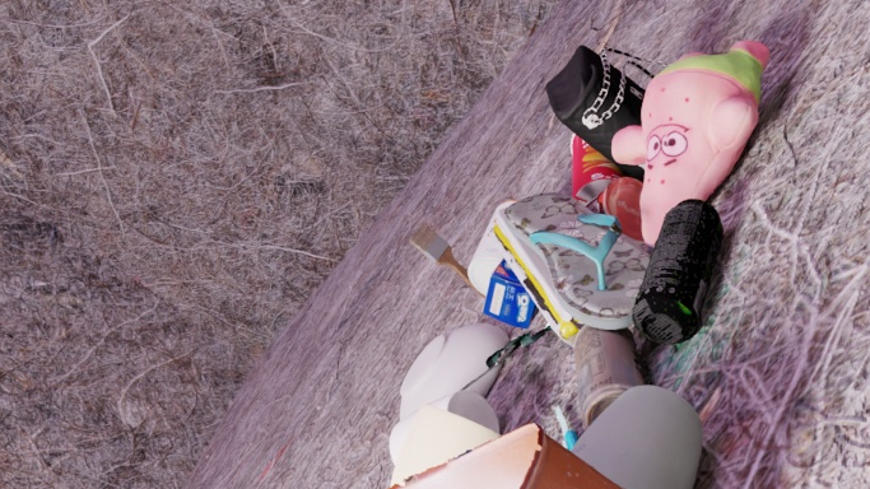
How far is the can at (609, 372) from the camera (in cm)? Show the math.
Endpoints: (584, 326), (590, 424)
Real size ~ 7.9 cm
Apparent size = sqrt((590 - 584)**2 + (424 - 326)**2) = 98 px
Focal length ~ 1170 px
Distance = focal length * real size / apparent size = 1170 * 7.9 / 98 = 94.3 cm
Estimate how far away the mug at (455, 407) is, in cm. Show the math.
Endpoints: (389, 441), (496, 413)
Real size ~ 11.4 cm
Apparent size = sqrt((496 - 389)**2 + (441 - 413)**2) = 111 px
Distance = focal length * real size / apparent size = 1170 * 11.4 / 111 = 120.2 cm
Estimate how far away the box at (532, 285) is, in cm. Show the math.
Endpoints: (499, 205), (571, 345)
Real size ~ 15.2 cm
Apparent size = sqrt((571 - 499)**2 + (345 - 205)**2) = 157 px
Distance = focal length * real size / apparent size = 1170 * 15.2 / 157 = 113.3 cm
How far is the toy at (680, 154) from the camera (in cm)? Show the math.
Endpoints: (768, 48), (641, 234)
Real size ~ 21.2 cm
Apparent size = sqrt((768 - 641)**2 + (234 - 48)**2) = 225 px
Distance = focal length * real size / apparent size = 1170 * 21.2 / 225 = 110.2 cm
